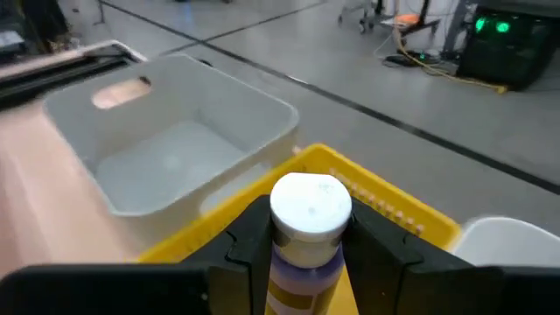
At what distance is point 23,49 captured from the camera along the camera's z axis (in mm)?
2613

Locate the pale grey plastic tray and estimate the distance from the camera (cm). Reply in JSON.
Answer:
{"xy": [175, 143], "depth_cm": 31.6}

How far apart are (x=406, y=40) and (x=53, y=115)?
310.0cm

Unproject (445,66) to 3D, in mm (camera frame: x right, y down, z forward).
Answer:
(1403, -774, 2384)

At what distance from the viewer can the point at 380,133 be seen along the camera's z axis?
174.6cm

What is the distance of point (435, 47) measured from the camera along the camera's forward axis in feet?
8.62

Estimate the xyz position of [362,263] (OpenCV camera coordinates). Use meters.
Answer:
(0.023, 0.030, 0.080)

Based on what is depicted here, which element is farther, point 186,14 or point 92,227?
point 186,14

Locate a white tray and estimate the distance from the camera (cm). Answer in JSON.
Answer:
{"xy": [507, 241], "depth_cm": 13.0}

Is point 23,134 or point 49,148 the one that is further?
point 23,134

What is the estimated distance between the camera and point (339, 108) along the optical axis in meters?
1.96

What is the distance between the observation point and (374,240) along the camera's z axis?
0.235ft

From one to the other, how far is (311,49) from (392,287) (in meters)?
2.89

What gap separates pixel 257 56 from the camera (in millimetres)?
2633

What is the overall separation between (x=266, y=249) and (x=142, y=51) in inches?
126.91

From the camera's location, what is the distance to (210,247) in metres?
0.07

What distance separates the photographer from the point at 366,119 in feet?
6.11

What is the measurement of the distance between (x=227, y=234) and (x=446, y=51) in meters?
2.98

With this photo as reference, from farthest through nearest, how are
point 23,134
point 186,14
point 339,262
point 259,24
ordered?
point 186,14, point 259,24, point 23,134, point 339,262
